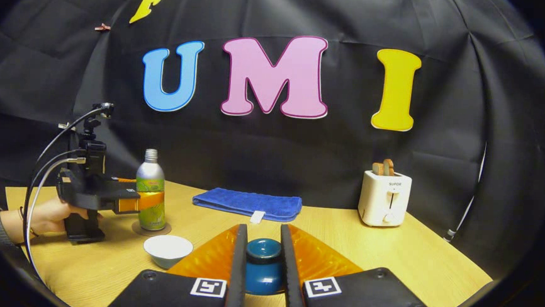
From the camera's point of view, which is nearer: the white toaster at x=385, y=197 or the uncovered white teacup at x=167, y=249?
the uncovered white teacup

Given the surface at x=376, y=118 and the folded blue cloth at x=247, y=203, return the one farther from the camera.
the folded blue cloth at x=247, y=203

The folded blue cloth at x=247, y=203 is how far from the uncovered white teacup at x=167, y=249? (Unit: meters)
0.410 meters

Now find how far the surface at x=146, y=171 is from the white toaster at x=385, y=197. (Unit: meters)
0.568 meters

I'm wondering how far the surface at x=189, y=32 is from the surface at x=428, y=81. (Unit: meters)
0.983 meters

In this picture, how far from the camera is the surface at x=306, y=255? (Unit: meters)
0.101 meters

